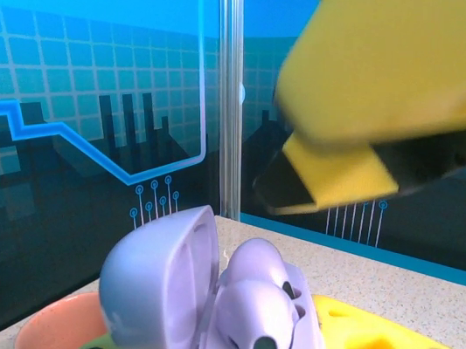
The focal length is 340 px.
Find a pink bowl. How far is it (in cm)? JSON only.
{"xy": [64, 325], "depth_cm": 38.8}
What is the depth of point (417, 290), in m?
0.561
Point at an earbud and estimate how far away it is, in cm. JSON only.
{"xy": [256, 318], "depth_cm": 4.9}
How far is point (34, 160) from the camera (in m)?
0.456
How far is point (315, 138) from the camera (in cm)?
6.1
